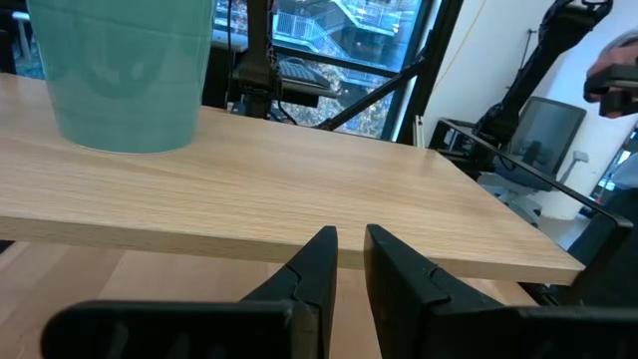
Measured from the camera, the spot at (48, 40) is 142 mm away.
From the viewpoint of this photo, the spot at (489, 93) is 3127 mm away.
The spot at (496, 215) lies at roughly 224 mm from the camera.
The vector from the spot at (48, 40) to the spot at (569, 170) has a length of 3808 mm.
In camera coordinates, the spot at (579, 116) has a depth of 2874 mm.
The spot at (569, 170) lies at roughly 3033 mm from the camera.
The spot at (503, 258) is at a depth of 171 mm.
distance from the spot at (579, 116) to the spot at (496, 215) is roughly 3501 mm
